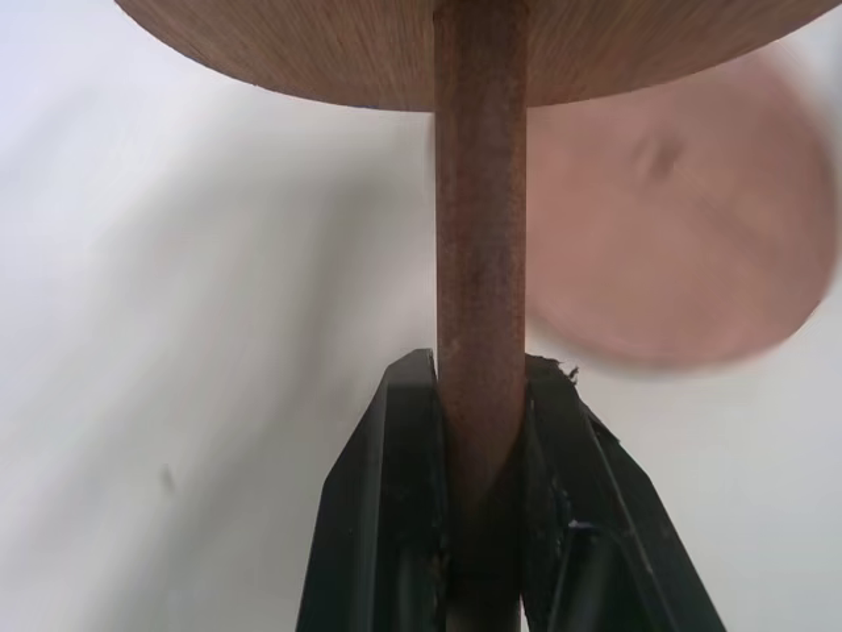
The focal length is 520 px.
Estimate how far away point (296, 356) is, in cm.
16.2
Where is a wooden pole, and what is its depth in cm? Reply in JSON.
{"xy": [480, 33], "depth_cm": 7.1}
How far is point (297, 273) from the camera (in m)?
0.17
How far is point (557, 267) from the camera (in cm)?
16.6
